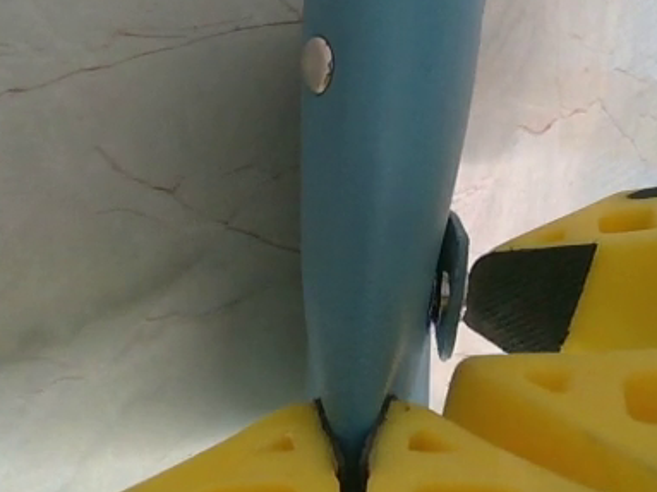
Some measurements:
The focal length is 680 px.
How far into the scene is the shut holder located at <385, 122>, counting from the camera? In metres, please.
Roughly 0.077 meters.
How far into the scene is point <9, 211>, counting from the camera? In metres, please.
Roughly 0.091 meters.
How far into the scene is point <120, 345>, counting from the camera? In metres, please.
Roughly 0.113 meters.
